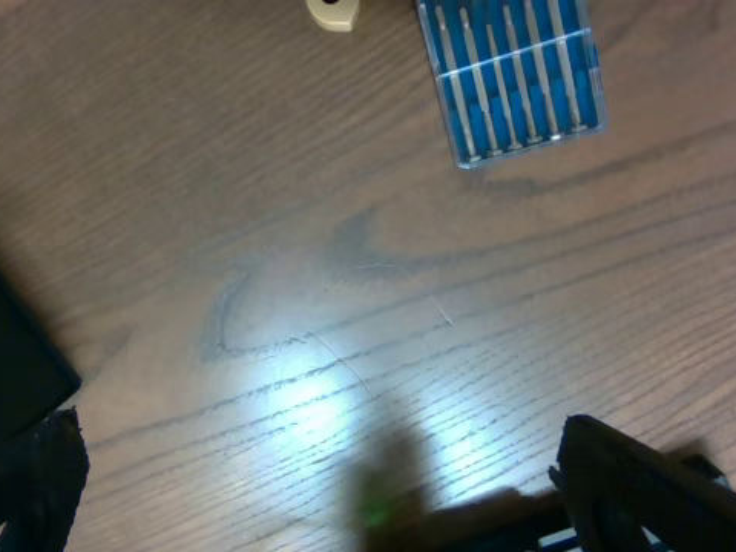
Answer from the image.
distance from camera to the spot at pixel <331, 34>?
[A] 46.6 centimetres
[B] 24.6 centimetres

B

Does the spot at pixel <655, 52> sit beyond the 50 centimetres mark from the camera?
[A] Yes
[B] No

B

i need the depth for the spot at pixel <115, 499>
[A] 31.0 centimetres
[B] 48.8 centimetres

A

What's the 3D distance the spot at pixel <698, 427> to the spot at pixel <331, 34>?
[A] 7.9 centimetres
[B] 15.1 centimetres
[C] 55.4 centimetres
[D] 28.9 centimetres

D

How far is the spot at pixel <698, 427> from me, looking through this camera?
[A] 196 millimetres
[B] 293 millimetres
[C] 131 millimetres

B

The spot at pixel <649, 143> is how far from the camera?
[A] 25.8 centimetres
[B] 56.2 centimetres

A

